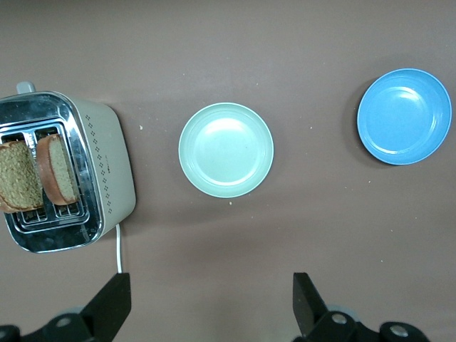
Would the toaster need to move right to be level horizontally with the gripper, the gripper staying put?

yes

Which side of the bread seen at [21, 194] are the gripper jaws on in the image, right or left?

right

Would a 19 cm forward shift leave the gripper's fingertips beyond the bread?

no

